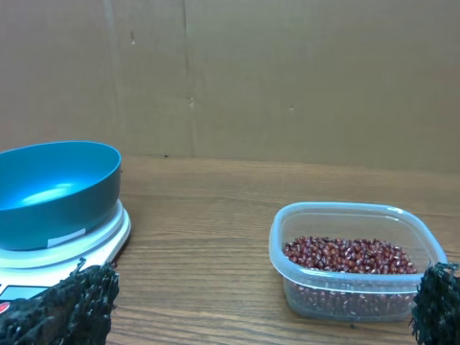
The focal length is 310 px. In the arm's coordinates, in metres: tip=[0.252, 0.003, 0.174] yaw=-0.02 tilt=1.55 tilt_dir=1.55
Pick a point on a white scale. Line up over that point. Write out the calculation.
White scale: pixel (10, 274)
Going straight down, the gripper lands: below the picture
Offset right in the picture ~ -0.255 m
Offset up in the picture ~ 0.159 m
Picture right, in the arm's axes = (cos(yaw), sin(yaw)) = (cos(-0.02), sin(-0.02)) = (1.000, -0.020)
Picture up, in the arm's axes = (-sin(yaw), cos(yaw)) = (0.020, 1.000)
Move = offset right * picture right + offset up * picture up = -0.255 * (1.000, -0.020) + 0.159 * (0.020, 1.000) = (-0.252, 0.164) m
Target = tip + move = (0.252, 0.003) + (-0.252, 0.164) = (0.000, 0.167) m
Distance to move = sqrt((-0.252)**2 + 0.164**2) = 0.301 m
Lined up before the move (within 0.02 m)? 0.301 >= 0.02, so no
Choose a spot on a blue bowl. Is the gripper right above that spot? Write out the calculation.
Blue bowl: pixel (44, 186)
Going straight down, the gripper lands: below the picture
Offset right in the picture ~ -0.293 m
Offset up in the picture ~ 0.281 m
Picture right, in the arm's axes = (cos(yaw), sin(yaw)) = (cos(-0.02), sin(-0.02)) = (1.000, -0.020)
Picture up, in the arm's axes = (-sin(yaw), cos(yaw)) = (0.020, 1.000)
Move = offset right * picture right + offset up * picture up = -0.293 * (1.000, -0.020) + 0.281 * (0.020, 1.000) = (-0.287, 0.287) m
Target = tip + move = (0.252, 0.003) + (-0.287, 0.287) = (-0.035, 0.290) m
Distance to move = sqrt((-0.287)**2 + 0.287**2) = 0.406 m
Lined up (within 0.02 m)? 0.406 >= 0.02, so no
